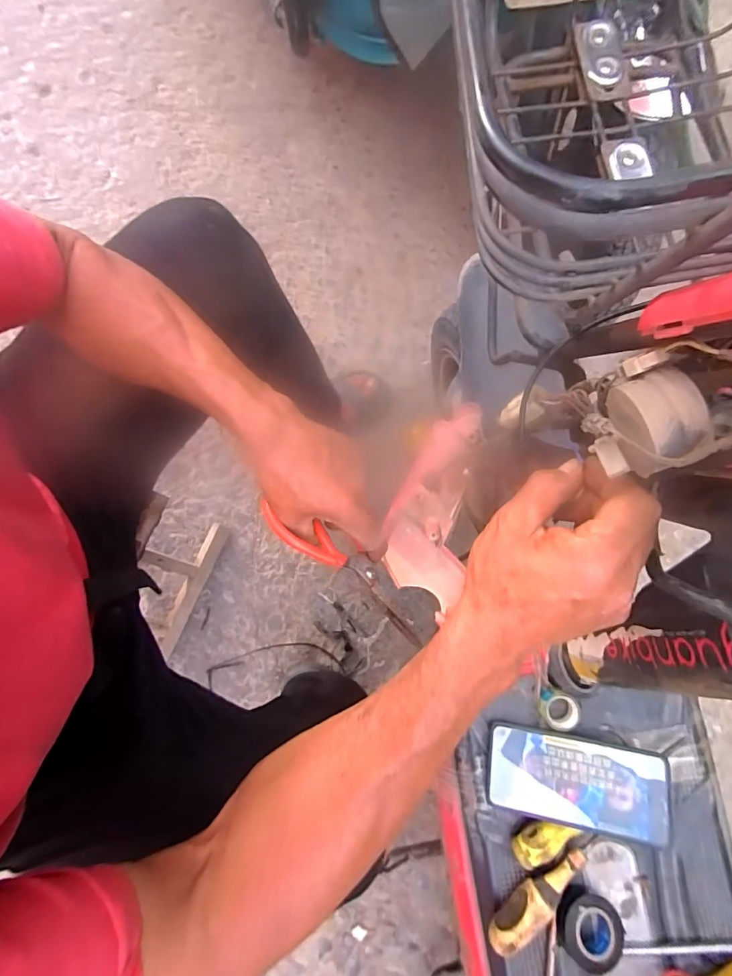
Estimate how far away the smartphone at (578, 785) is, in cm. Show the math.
Edges: (489, 764), (669, 804)
Physical size parallel to the image plane ~ 17.8 cm
Size in pixels = sqrt((669 - 489)**2 + (804 - 764)**2) = 184 px
Focal length ~ 450 px
Distance = focal length * physical size / size in pixels = 450 * 17.8 / 184 = 43.5 cm
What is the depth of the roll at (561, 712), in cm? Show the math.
Edges: (561, 693), (561, 732)
Physical size parallel to the image plane ~ 3.9 cm
Size in pixels = 732 - 693 = 39 px
Distance = focal length * physical size / size in pixels = 450 * 3.9 / 39 = 45.0 cm
